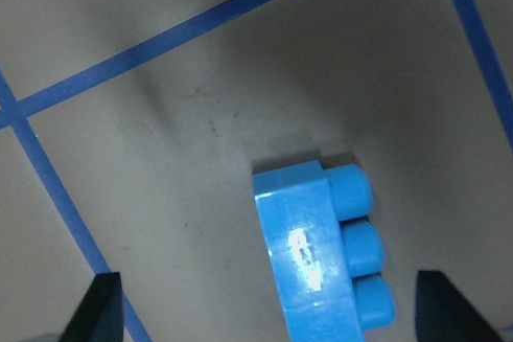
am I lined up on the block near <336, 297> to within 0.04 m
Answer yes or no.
no

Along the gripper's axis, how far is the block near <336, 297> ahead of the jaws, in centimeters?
approx. 8 cm

